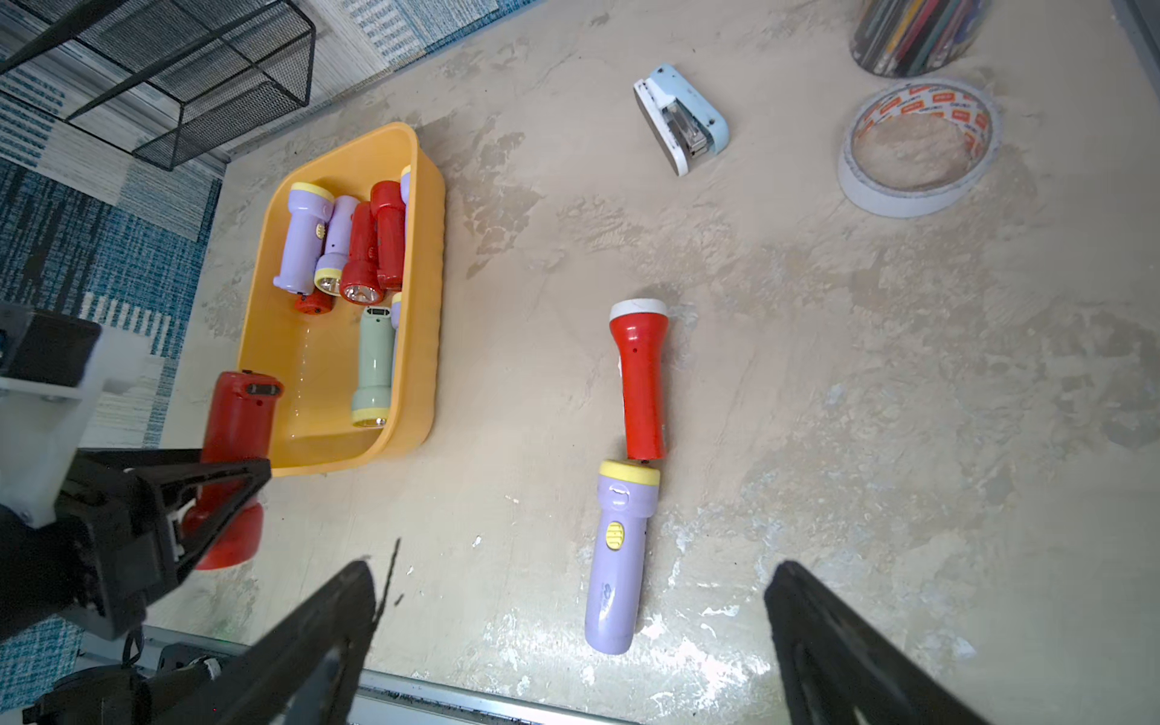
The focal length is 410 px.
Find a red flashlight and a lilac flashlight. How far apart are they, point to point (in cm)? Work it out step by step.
Red flashlight: at (638, 321), depth: about 31.6 cm
Lilac flashlight: at (626, 481), depth: about 29.3 cm
Offset across the image: about 11.0 cm
Depth offset = 31.6 - 29.3 = 2.3 cm
Straight-line distance = sqrt(offset across the image^2 + depth offset^2) = sqrt(11.0^2 + 2.3^2) = 11.2 cm
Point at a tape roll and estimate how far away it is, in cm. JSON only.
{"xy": [948, 99], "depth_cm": 29.5}
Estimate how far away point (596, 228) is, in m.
0.406
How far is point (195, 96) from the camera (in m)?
0.667
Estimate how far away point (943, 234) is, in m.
0.290
